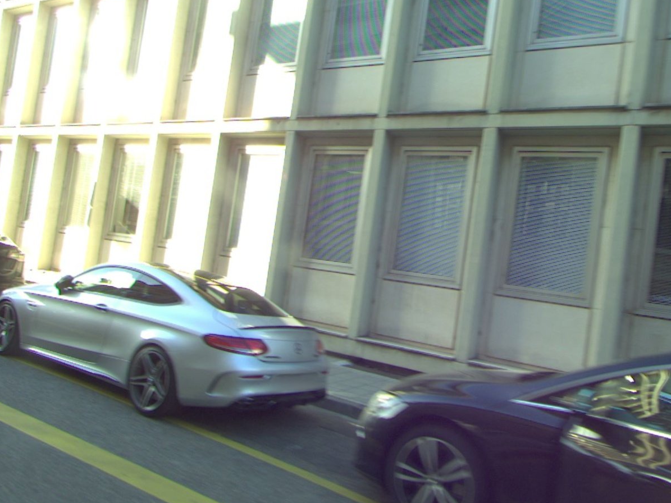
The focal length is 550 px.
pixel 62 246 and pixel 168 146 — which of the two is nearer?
pixel 168 146

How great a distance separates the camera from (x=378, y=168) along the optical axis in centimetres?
942

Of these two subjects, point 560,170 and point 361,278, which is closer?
point 560,170

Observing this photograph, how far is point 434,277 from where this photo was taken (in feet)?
29.6

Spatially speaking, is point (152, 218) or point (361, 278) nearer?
point (361, 278)

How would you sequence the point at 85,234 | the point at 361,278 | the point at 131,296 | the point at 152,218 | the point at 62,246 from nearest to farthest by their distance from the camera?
the point at 131,296, the point at 361,278, the point at 152,218, the point at 85,234, the point at 62,246

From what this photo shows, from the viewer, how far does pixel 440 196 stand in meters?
9.16

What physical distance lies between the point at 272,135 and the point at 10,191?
9.25m

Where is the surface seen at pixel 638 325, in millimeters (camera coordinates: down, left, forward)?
(973, -4113, 7331)

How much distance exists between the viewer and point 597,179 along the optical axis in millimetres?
7745

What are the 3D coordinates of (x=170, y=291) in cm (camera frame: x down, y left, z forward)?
(39, 167, 570)

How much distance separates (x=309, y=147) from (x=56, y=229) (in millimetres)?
8145

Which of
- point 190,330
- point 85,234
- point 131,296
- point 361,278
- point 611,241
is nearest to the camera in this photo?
point 190,330

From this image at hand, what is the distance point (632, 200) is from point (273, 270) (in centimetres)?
611

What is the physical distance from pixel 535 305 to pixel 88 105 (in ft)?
40.4

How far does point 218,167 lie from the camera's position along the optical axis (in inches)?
457

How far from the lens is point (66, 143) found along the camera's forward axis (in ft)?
49.2

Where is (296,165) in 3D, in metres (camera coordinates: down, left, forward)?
(-1.57, 0.73, 10.64)

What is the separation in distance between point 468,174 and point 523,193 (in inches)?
37.3

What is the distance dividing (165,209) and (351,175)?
14.2 feet

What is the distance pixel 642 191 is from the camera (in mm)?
7491

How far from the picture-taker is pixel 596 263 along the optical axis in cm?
769

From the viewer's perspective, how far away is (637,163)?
7.25m
